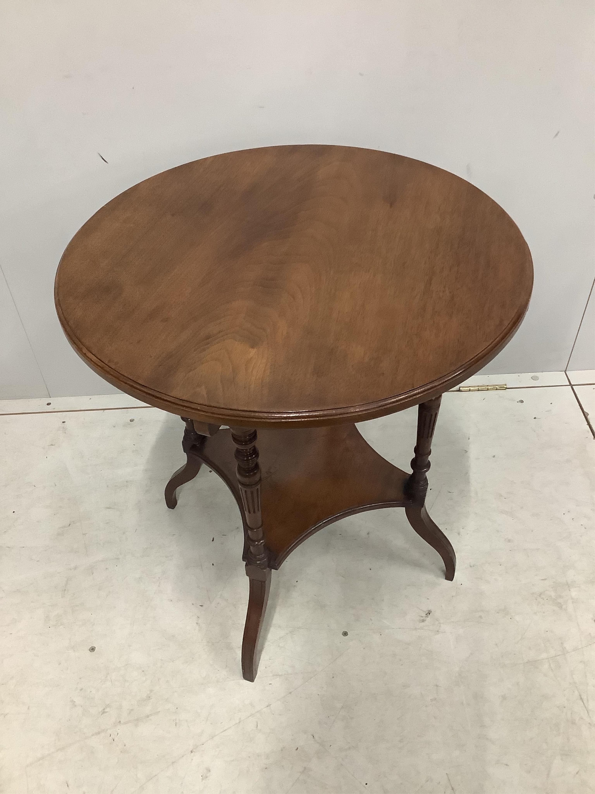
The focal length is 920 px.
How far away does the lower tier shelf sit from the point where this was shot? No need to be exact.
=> 1.5 m
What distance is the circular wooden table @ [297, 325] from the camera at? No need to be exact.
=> 1.1 m
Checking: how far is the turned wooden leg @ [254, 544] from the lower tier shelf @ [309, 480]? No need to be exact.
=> 0.2 m
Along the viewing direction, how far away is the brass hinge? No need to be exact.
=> 1.8 m
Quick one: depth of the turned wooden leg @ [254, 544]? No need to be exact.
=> 1.3 m
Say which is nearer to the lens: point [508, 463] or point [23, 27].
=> point [23, 27]
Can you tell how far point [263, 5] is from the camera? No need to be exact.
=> 1.4 m
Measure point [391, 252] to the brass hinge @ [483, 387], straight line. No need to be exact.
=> 0.7 m
